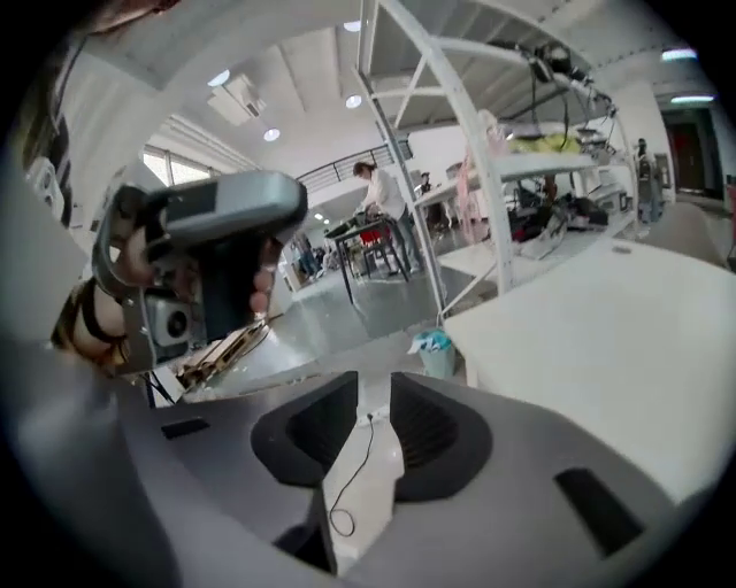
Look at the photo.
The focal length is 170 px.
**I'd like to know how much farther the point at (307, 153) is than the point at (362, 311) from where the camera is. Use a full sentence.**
The distance from the camera to the point at (307, 153) exceeds that to the point at (362, 311) by 3.5 metres.

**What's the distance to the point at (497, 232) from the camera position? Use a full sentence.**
The depth of the point at (497, 232) is 0.4 metres.

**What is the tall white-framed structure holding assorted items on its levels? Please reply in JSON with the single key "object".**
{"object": "shelving unit"}

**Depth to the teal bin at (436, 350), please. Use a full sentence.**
From the viewpoint of this photo, the teal bin at (436, 350) is 0.9 metres away.

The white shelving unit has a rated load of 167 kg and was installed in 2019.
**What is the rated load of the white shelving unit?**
167 kg

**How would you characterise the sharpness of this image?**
Somewhat soft and blurry

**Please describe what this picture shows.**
A fisheye view from a gripper shows a bright indoor workspace with white shelving, a white tabletop, a hand holding a grey and black device, and a person standing at a table in the background.

